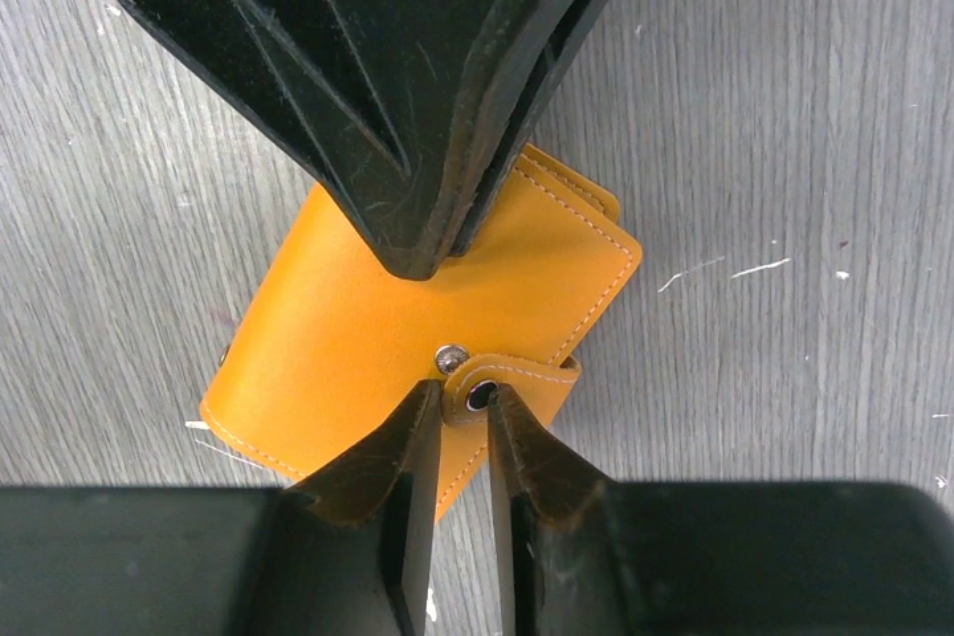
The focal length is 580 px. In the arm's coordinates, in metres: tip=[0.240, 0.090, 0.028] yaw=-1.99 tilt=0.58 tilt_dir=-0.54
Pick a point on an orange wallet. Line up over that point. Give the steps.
Orange wallet: pixel (345, 331)
Spot straight below the gripper: (461, 394)
Gap right in the image ~ -0.029 m
Gap up in the image ~ 0.018 m
Image right, in the arm's axes = (cos(yaw), sin(yaw)) = (cos(-1.99), sin(-1.99)) = (-0.407, -0.913)
Image up, in the arm's axes = (-sin(yaw), cos(yaw)) = (0.913, -0.407)
Move = gap right * image right + gap up * image up = -0.029 * (-0.407, -0.913) + 0.018 * (0.913, -0.407) = (0.028, 0.019) m
New position = tip + move = (0.240, 0.090) + (0.028, 0.019) = (0.268, 0.109) m
Distance to move = sqrt(0.028**2 + 0.019**2) = 0.034 m
Already lined up (within 0.02 m)? 0.034 >= 0.02, so no
